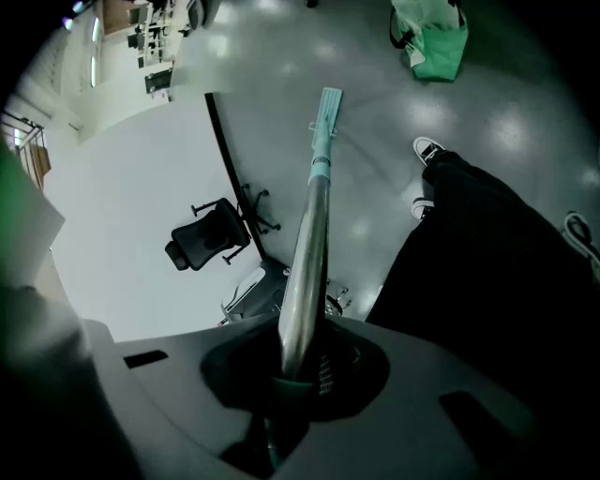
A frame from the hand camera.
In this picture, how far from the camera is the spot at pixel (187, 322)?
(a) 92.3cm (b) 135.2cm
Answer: (b)
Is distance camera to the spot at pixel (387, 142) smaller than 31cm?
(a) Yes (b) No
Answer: (b)
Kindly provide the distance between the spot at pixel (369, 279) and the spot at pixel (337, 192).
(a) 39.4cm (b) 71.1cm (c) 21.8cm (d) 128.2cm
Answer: (b)
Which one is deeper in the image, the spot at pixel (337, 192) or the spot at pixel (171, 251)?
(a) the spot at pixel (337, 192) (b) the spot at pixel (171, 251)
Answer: (b)
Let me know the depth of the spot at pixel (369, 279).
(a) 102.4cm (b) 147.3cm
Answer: (a)
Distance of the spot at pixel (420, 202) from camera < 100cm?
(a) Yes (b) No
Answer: (a)
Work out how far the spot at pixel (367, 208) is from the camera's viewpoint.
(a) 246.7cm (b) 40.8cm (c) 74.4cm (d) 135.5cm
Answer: (c)
